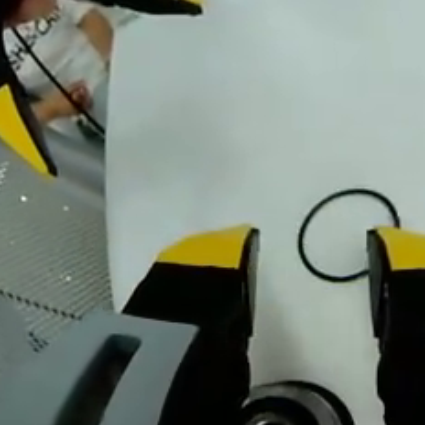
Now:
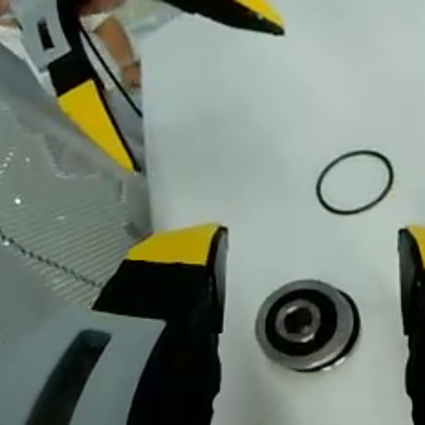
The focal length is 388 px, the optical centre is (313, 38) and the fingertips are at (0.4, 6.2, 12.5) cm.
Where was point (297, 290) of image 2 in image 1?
[270, 397]
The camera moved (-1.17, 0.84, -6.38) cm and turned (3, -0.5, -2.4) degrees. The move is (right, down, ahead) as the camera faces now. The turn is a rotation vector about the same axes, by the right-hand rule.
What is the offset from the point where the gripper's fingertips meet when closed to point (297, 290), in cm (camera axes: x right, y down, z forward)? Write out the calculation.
In image 1: (270, 397)
Lens distortion: too large to triangulate
Depth by eye ≈ 14.0 cm
Right of the camera ≈ -0.7 cm
Down from the camera ≈ 10.7 cm
From the fingertips = (right, down, depth) - fingertips = (-0.7, 10.7, 14.0) - (0.4, 6.2, 12.5) = (-1.1, 4.5, 1.5) cm
Would closing now pinch that exact spot? no
